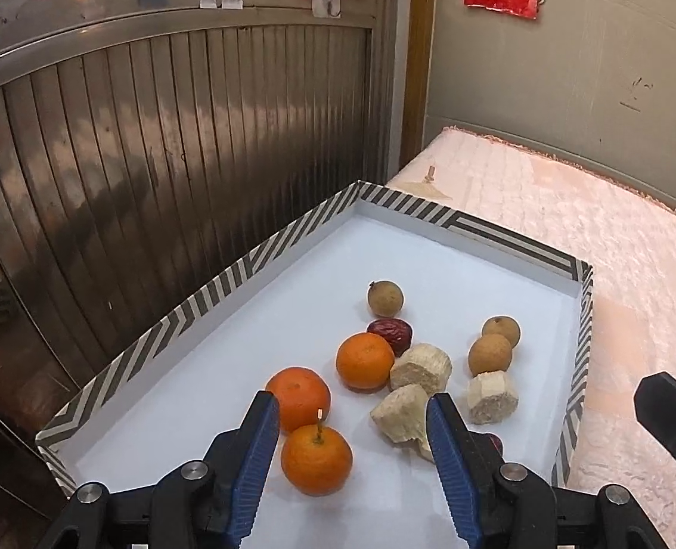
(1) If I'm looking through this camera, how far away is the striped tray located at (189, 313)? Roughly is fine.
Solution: ~8 in
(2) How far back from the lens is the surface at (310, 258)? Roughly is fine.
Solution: ~12 in
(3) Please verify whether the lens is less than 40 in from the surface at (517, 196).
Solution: Yes
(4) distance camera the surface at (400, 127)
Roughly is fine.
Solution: ~30 in
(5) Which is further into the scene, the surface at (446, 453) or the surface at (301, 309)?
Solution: The surface at (301, 309)
